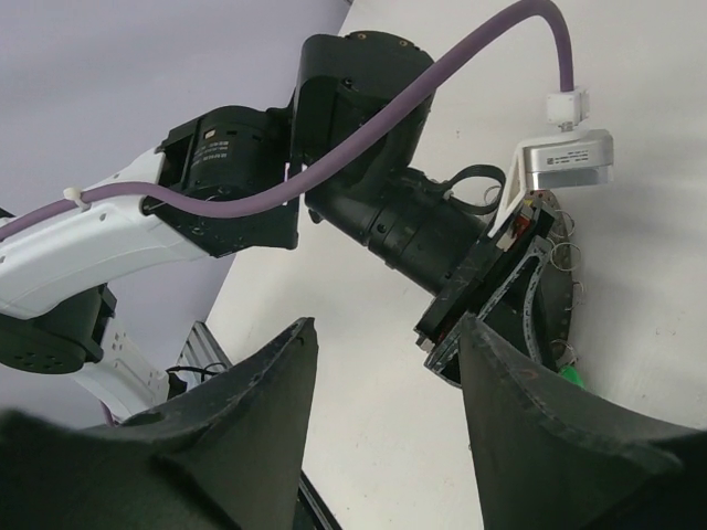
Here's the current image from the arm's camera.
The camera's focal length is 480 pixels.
[request] Estimate the camera's range to point (667,197). (Unit: centimeters)
[reply] 30.8 centimetres
[request] Give the depth of point (641,367) relative to the camera. (Unit: centimeters)
[reply] 28.4 centimetres
[request] Can you estimate how far point (245,339) is from point (541,505), in centimeters?
[reply] 72.8 centimetres
[request] Between point (641,367) and point (45,274), what's the distance, in centimeters?
[reply] 40.5 centimetres
[request] Which is closer to the camera if you compare point (308,241) and point (541,505)?
[reply] point (541,505)
[request] Looking at this photo, is point (245,339) or point (45,274) farther from where the picture was taken?
[reply] point (245,339)
[request] What is the direct line distance between point (667,197) and point (502,216), in centimeters?
[reply] 15.0 centimetres
